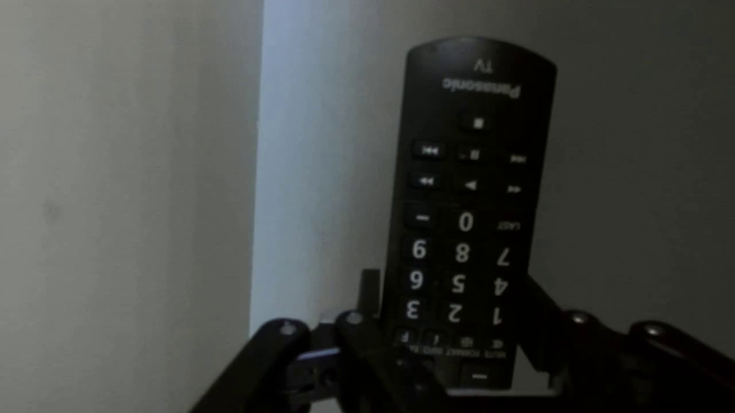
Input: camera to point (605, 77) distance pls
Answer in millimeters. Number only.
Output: 209
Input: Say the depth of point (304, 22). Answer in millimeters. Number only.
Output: 225
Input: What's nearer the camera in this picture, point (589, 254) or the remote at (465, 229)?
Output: remote at (465, 229)
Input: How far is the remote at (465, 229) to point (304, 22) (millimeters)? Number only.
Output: 153
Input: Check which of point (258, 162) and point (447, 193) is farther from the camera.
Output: point (258, 162)
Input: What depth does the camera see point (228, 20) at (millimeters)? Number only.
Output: 202
